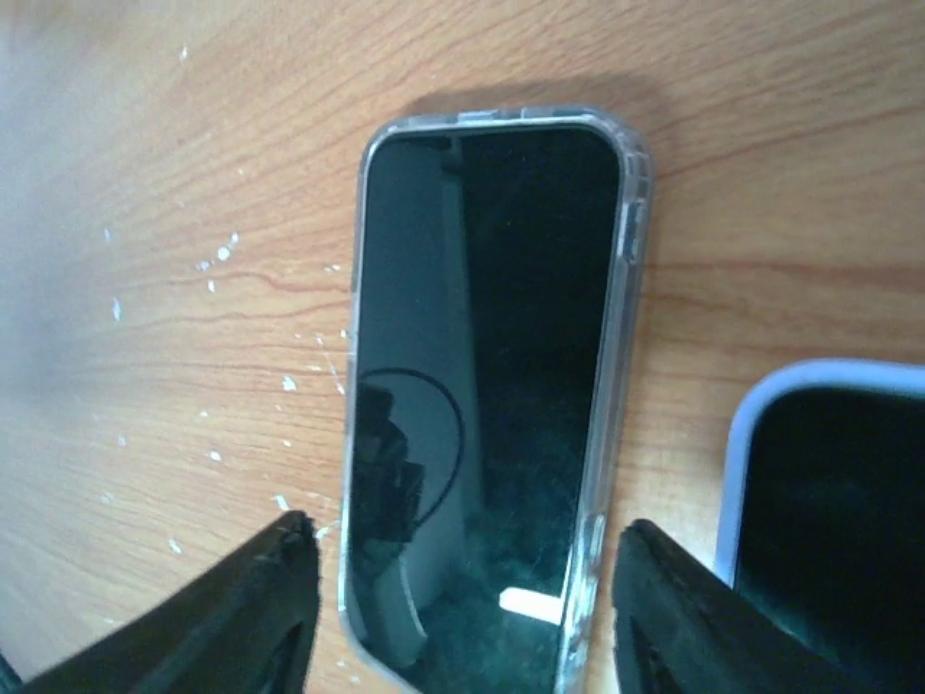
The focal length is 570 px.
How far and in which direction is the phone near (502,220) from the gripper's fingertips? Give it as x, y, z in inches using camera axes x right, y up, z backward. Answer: 0.3, 2.3, -1.0
